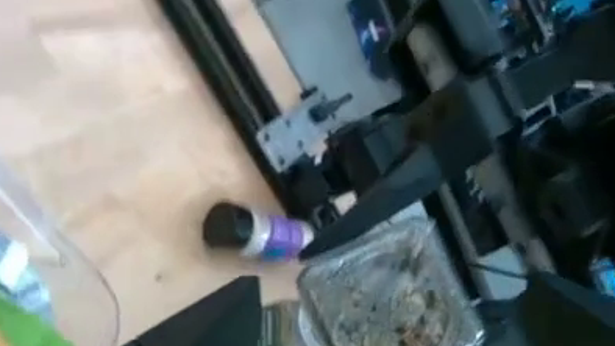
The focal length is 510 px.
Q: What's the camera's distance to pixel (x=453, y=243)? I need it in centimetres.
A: approx. 80.4 cm
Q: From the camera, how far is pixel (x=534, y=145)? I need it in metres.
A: approx. 0.179 m
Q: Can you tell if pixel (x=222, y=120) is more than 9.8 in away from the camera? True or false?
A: true
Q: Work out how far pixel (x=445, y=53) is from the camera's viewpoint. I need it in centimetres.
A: approx. 20.0 cm
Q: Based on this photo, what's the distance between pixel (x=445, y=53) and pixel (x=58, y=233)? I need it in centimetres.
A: approx. 29.6 cm
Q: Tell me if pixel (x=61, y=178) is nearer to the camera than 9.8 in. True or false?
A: false
